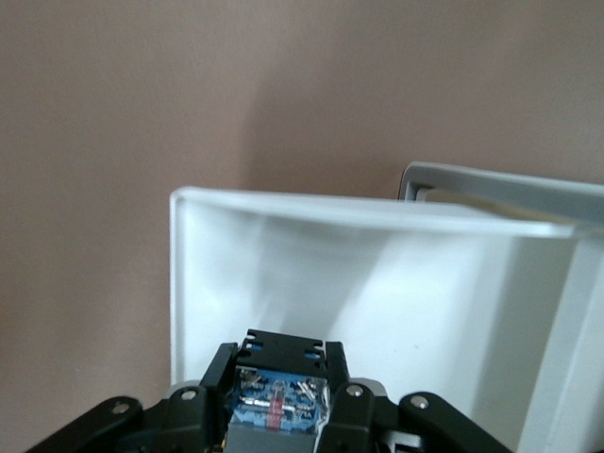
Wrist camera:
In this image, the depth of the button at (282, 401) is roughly 12.4 cm.
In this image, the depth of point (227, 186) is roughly 25.3 cm.
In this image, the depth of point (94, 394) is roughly 27.6 cm.
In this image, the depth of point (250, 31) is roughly 23.1 cm.
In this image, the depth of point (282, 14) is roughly 23.1 cm.
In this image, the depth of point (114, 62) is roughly 22.4 cm.
